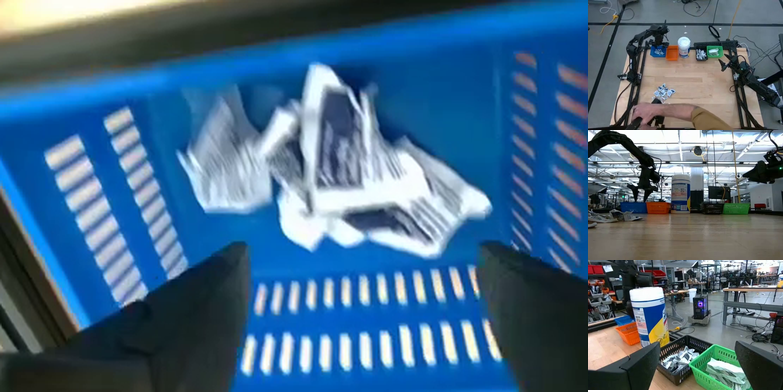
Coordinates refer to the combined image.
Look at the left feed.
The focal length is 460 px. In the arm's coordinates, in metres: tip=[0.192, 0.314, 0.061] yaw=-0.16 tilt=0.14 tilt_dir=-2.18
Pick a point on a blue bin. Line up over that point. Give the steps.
Blue bin: pixel (330, 201)
Where the gripper would land: (359, 162)
Error right in the image ≈ -0.009 m
Error up in the image ≈ -0.012 m
Image right, in the arm's axes = (cos(yaw), sin(yaw)) = (cos(-0.16), sin(-0.16)) = (0.987, -0.159)
Image up, in the arm's axes = (-sin(yaw), cos(yaw)) = (0.159, 0.987)
Move = error right × image right + error up × image up = -0.009 × (0.987, -0.159) + (-0.012) × (0.159, 0.987) = (-0.011, -0.010) m
Target = tip + move = (0.192, 0.314) + (-0.011, -0.010) = (0.181, 0.304) m
Length of the move = √((-0.011)² + (-0.010)²) = 0.015 m
Lined up to begin with (within 0.02 m)? 0.015 < 0.02, so yes
